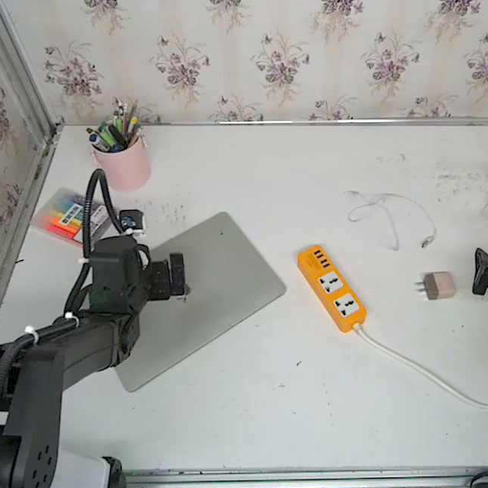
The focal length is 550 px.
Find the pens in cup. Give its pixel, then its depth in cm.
(123, 129), 104.9 cm
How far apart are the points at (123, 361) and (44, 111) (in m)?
0.707
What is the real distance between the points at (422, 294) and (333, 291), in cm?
16.0
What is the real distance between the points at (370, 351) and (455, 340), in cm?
14.3
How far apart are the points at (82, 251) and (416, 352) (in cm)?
53.7
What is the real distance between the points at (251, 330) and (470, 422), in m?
0.366
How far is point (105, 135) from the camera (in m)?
1.022
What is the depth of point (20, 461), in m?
0.428
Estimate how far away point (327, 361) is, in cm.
88.4
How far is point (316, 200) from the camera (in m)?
1.091
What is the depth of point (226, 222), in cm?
105.0
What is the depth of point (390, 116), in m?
1.251
